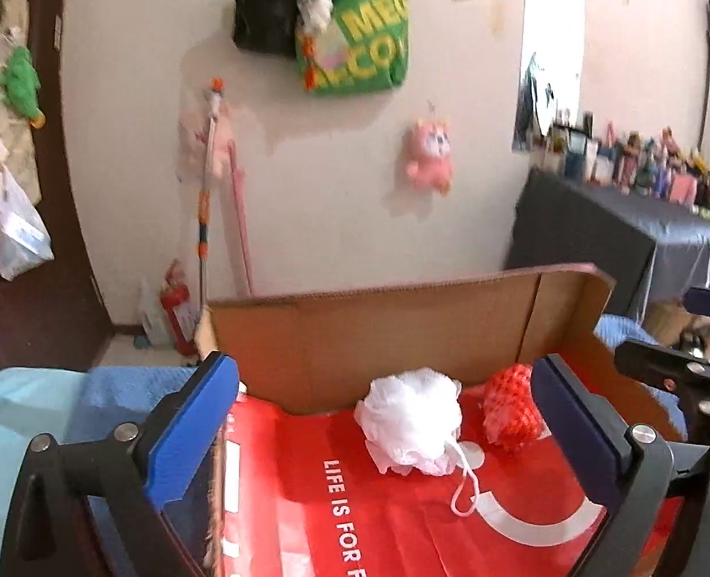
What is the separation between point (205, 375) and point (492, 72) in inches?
50.81

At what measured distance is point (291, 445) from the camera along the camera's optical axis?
0.947ft

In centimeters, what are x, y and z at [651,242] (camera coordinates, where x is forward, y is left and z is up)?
(65.1, -73.0, 9.5)

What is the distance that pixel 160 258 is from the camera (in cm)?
125.9

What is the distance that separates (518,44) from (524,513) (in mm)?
1334

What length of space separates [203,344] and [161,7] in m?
1.21

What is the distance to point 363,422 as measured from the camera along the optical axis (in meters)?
0.27

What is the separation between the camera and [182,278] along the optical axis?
4.254ft

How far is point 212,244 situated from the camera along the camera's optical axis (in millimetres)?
1234

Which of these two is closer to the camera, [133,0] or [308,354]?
[308,354]

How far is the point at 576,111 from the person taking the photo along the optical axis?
1.08 meters

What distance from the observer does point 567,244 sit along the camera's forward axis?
39.48 inches

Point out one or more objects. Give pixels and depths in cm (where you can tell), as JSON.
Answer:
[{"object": "pink plush toy", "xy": [431, 155], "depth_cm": 105.9}, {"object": "white mesh bath pouf", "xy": [411, 426]}, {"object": "green tote bag", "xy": [362, 42], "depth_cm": 80.1}, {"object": "red sheet", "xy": [414, 539], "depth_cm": 21.8}]

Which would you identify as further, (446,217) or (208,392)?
(446,217)

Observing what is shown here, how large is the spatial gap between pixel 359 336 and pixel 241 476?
0.15 metres

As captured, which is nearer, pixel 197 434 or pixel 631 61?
pixel 197 434

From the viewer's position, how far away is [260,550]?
19.2 centimetres

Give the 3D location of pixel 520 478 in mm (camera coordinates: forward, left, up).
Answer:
(256, -139, -170)
